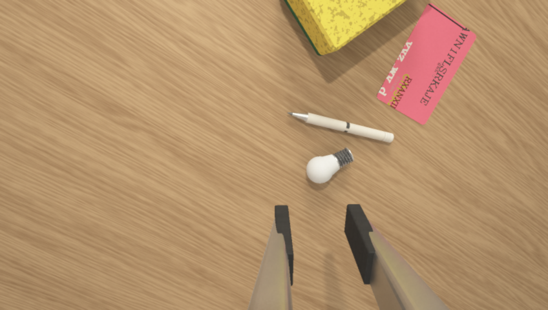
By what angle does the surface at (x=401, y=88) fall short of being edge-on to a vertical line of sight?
90°
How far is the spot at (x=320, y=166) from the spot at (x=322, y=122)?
1.4 inches
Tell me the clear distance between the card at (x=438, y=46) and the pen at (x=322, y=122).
0.8 inches
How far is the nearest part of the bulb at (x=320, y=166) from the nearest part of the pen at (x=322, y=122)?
0.5 inches
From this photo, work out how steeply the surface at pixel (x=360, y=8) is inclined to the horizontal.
0°
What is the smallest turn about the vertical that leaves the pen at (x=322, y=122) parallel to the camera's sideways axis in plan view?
14°
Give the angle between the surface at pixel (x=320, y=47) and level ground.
90°
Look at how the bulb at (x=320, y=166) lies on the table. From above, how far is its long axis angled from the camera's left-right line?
26°
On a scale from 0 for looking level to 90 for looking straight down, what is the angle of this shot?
75°
